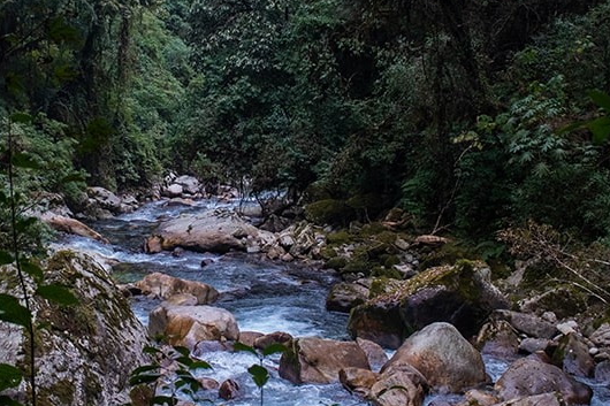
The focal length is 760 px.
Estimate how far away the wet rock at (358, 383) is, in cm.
687.9
